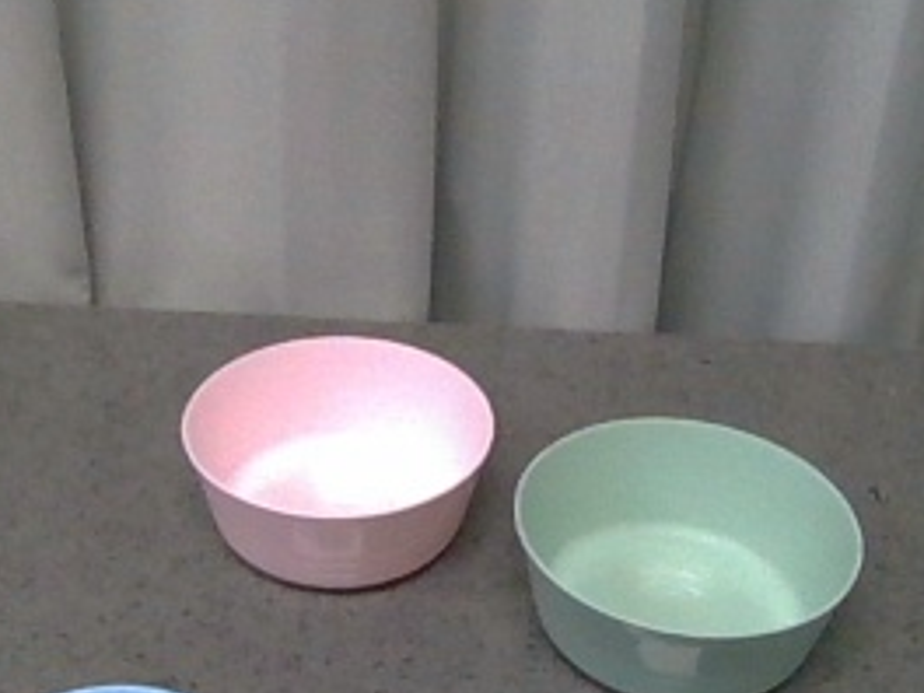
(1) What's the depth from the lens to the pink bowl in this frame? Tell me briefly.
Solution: Approximately 58.6 centimetres.
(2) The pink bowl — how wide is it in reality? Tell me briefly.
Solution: Maybe 11.4 centimetres.
